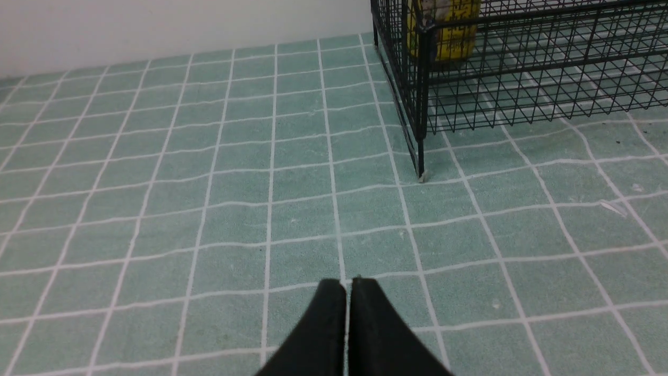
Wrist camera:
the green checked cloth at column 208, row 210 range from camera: 346 millimetres.
